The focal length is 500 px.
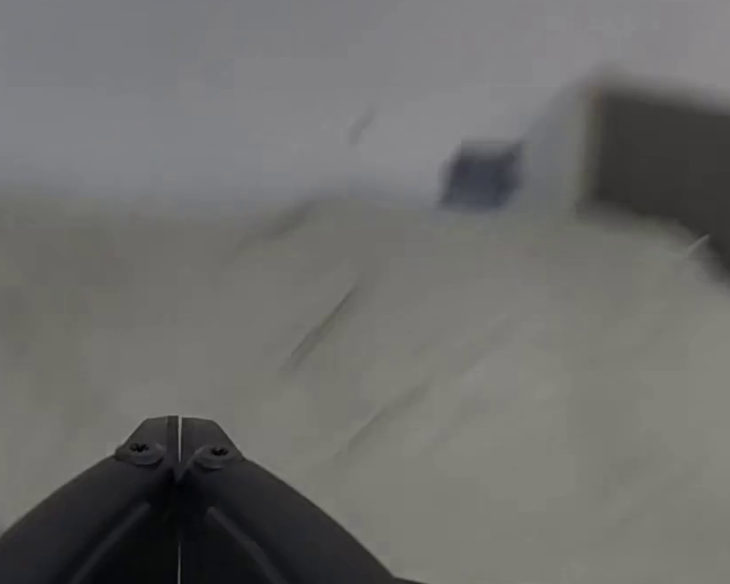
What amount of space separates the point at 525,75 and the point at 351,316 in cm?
87.8

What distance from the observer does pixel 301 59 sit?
108.0cm

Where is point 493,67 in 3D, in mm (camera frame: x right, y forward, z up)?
(347, 1165, 520)

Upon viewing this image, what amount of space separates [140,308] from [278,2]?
0.805 metres

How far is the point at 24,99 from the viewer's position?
98.6 centimetres

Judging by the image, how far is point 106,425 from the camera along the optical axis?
411 mm

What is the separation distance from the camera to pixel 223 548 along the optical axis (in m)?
0.078

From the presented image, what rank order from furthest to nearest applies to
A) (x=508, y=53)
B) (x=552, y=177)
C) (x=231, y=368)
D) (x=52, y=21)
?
(x=552, y=177) → (x=508, y=53) → (x=52, y=21) → (x=231, y=368)

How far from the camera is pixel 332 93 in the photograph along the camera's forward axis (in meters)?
1.125

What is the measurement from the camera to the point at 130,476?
0.279 ft

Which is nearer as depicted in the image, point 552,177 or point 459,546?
point 459,546

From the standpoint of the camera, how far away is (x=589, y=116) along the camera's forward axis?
3.872ft

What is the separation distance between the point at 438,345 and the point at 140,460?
1.747 ft

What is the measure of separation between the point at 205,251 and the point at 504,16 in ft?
3.016

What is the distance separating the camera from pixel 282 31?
1.045 meters

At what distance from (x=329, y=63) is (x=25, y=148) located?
81.4 centimetres

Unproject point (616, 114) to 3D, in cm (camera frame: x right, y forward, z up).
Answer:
(59.8, 104.4, 35.5)

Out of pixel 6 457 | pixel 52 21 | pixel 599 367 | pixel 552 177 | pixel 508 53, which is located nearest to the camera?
pixel 6 457

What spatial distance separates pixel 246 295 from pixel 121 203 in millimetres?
572

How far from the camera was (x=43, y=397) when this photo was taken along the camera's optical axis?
0.422 m

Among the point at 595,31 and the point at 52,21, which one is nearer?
the point at 52,21

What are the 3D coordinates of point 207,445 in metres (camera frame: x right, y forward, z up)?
(-0.031, 0.102, -0.033)

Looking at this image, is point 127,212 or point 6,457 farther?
point 127,212
